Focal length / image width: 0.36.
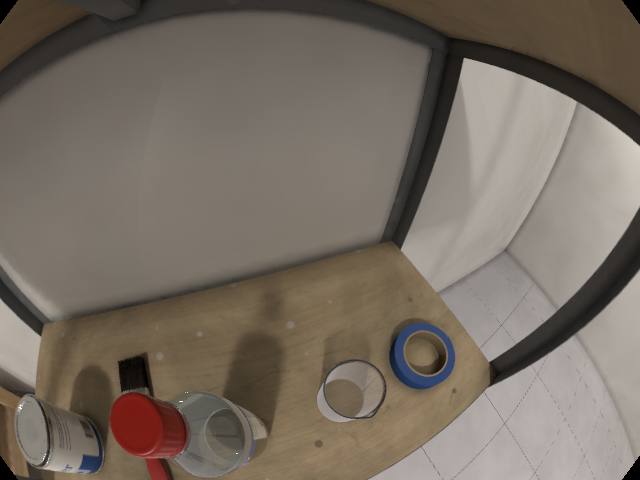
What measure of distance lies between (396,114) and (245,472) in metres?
0.565

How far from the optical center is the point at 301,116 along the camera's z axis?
270 millimetres

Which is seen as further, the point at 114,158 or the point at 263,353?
the point at 263,353

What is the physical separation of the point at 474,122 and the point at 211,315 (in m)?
0.669

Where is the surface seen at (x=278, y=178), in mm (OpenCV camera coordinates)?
(-59, -88, 320)

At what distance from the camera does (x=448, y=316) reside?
0.392 metres

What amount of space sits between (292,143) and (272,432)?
1.290 ft

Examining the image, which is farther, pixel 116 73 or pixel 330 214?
pixel 330 214

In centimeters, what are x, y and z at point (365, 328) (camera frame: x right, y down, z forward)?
(7.7, 15.0, 36.9)

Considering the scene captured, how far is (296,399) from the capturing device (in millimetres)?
273

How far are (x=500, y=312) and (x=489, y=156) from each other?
1.028 m

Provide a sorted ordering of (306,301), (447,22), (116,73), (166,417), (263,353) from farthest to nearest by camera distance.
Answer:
(306,301), (263,353), (447,22), (116,73), (166,417)

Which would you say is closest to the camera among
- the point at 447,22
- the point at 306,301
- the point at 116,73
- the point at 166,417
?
the point at 166,417

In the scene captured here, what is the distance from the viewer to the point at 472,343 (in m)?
0.346

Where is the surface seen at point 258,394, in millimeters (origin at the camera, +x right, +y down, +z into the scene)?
(-87, 219, 272)

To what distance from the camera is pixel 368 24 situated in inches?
8.06

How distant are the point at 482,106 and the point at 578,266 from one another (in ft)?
5.054

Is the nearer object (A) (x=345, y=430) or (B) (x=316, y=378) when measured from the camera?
(A) (x=345, y=430)

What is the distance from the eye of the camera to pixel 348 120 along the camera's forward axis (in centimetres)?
30.0

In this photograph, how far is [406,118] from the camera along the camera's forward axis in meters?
0.333

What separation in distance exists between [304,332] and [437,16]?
1.631 feet

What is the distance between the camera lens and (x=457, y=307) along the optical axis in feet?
3.487

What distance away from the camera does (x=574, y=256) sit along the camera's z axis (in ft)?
2.903
